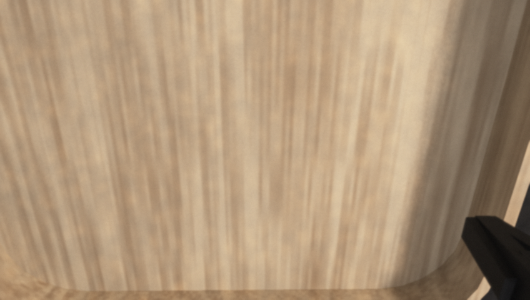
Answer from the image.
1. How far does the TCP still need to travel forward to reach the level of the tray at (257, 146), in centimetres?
9.6 centimetres.
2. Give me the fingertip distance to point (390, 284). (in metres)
0.167 metres.
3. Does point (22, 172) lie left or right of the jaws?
Left.
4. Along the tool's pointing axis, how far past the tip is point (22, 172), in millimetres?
93 millimetres.
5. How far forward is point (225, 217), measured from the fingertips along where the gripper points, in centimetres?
9.6 centimetres.
